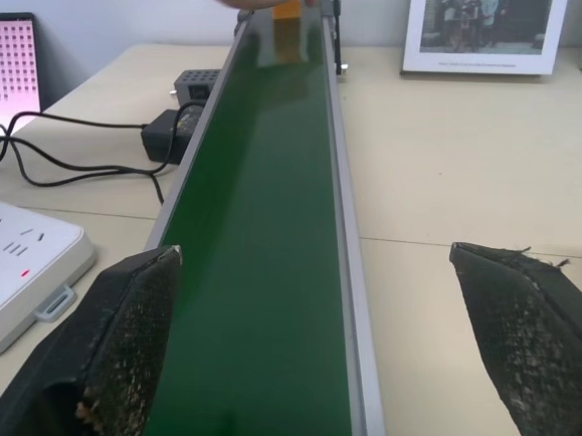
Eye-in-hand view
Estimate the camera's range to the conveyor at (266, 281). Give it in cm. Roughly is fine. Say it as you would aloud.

seventeen centimetres

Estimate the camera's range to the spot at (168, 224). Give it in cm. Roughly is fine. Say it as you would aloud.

twenty centimetres

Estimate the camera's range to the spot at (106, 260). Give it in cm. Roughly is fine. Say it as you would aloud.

twenty-nine centimetres

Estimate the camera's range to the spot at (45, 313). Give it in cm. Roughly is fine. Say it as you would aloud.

twenty-four centimetres

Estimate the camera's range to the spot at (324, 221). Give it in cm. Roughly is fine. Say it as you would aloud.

twenty centimetres

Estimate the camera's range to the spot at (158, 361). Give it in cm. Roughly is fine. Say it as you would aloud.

eight centimetres

